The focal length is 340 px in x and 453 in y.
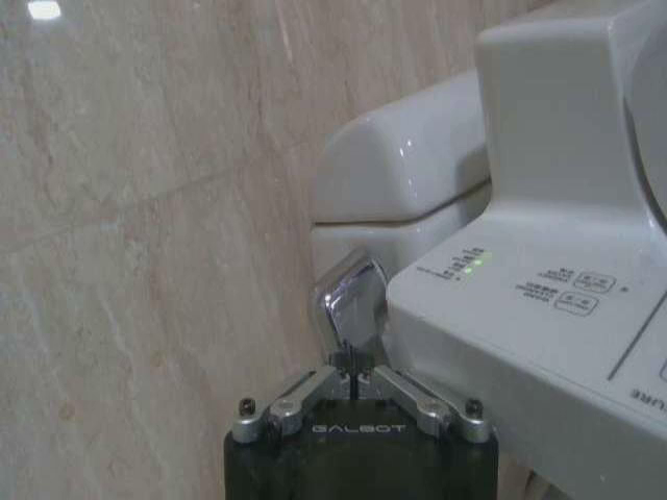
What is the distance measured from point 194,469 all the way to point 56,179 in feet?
0.767

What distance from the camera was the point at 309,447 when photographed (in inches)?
4.50

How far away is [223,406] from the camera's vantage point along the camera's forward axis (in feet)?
1.130

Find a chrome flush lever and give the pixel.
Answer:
[348, 301]

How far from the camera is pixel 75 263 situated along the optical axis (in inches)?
10.91

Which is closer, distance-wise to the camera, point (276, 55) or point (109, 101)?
point (109, 101)

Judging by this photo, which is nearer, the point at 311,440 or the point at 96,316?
the point at 311,440

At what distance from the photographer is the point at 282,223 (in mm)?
365

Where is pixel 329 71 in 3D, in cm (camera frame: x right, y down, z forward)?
(-0.6, -16.7, 39.0)

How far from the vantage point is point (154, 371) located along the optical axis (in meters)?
0.310

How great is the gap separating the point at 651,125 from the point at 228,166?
0.316 metres

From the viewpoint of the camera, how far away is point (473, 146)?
262 millimetres

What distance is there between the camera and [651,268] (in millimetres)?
134

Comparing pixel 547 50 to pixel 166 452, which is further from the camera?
pixel 166 452

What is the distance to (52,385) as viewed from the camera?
10.74 inches

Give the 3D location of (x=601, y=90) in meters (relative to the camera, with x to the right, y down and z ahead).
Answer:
(0.122, -0.059, 0.150)

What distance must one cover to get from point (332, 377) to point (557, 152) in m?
0.145

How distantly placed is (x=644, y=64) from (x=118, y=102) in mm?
363
